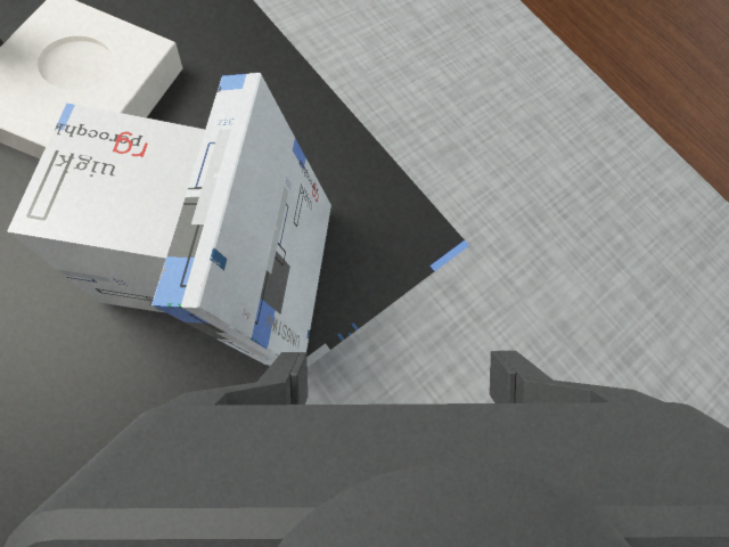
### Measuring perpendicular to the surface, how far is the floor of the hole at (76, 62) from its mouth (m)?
0.003

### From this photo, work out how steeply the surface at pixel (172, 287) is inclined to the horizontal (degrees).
21

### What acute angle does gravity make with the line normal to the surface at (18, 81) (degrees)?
0

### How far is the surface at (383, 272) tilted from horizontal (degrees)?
0

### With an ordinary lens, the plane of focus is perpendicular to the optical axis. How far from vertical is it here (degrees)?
67

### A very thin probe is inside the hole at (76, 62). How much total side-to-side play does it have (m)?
0.036

